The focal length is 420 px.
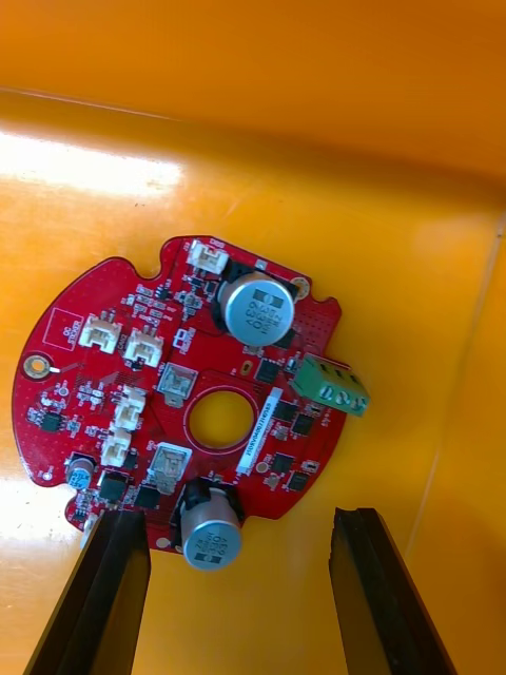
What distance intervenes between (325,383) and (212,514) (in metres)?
0.05

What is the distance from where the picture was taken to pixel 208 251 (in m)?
0.10

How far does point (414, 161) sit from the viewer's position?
4.21 inches

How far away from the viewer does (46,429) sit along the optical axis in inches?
4.18

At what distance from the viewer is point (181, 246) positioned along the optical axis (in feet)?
0.33

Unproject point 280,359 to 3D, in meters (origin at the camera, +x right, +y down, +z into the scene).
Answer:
(0.010, 0.009, 0.115)

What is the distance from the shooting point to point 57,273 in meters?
0.11

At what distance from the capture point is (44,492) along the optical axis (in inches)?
4.86

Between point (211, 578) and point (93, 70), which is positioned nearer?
point (93, 70)

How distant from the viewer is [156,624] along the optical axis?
5.48 inches

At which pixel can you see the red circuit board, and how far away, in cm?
(137,423), 10.4 cm

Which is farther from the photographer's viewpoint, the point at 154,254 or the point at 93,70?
the point at 154,254

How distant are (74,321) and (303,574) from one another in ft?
0.36

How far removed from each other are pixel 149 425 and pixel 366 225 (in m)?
0.08

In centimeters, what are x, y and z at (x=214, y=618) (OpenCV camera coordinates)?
(-1.0, 9.9, 14.0)

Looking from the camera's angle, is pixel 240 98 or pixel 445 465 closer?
pixel 240 98

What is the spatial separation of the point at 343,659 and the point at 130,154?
18.0cm

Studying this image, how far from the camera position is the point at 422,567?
131 millimetres
